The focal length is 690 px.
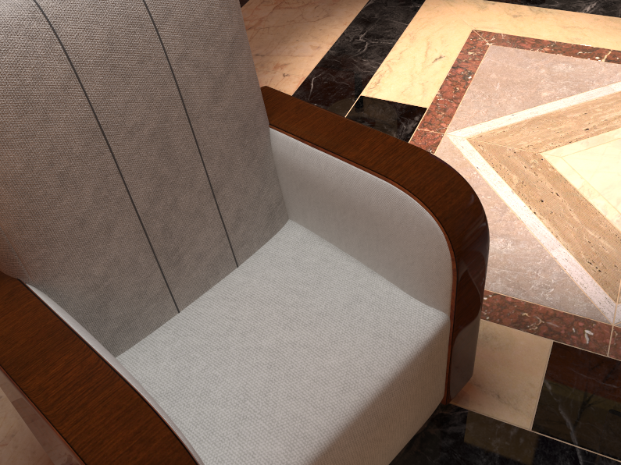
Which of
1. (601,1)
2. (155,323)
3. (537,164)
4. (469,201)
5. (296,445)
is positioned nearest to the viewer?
(296,445)

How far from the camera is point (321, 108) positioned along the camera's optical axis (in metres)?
1.35

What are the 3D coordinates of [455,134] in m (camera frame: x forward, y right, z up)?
(2.19, 0.46, 0.31)

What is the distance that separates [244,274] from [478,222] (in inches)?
17.8

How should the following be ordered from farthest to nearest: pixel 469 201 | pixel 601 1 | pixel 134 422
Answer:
pixel 601 1 → pixel 469 201 → pixel 134 422

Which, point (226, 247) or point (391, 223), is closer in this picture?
point (391, 223)

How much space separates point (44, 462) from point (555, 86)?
190 centimetres

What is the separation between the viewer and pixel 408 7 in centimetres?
280

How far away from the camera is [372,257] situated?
1.31 meters

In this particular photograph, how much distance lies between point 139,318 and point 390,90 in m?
1.45

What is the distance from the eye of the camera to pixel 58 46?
960 mm

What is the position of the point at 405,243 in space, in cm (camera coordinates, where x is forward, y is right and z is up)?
(121, 16, -2)

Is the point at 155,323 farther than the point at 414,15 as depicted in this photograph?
No

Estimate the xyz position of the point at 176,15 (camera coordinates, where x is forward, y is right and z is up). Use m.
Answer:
(1.07, -0.21, 0.34)

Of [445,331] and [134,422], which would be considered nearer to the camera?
[134,422]

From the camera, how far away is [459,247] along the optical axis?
116cm

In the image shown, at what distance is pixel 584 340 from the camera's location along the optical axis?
1612 mm

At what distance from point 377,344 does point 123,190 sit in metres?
0.50

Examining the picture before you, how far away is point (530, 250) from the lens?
1818 mm

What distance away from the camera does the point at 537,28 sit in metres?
2.60

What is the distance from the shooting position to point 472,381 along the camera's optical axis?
1560mm

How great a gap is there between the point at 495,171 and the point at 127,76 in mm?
1309

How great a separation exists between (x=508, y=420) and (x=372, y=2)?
1.94 meters
